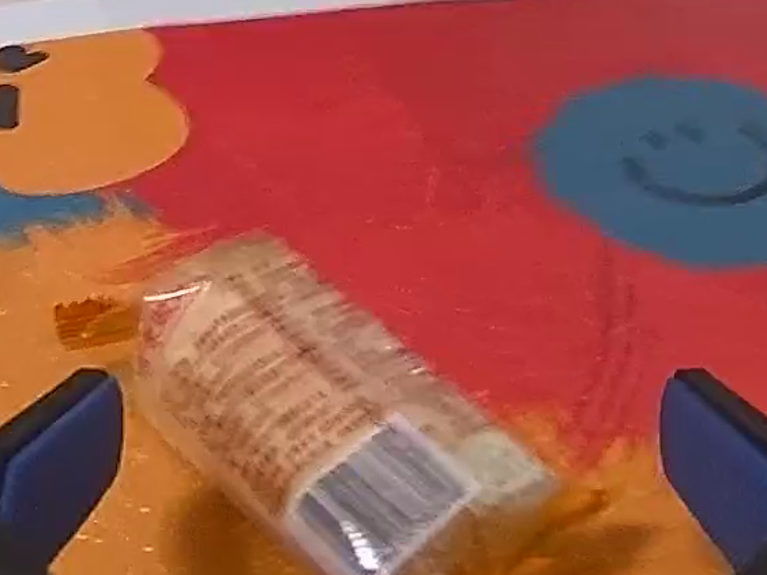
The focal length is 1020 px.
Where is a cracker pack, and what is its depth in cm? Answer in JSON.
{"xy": [331, 435], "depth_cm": 15.4}
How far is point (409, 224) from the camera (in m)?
0.24
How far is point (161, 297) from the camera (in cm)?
18.2
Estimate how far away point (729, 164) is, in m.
0.27
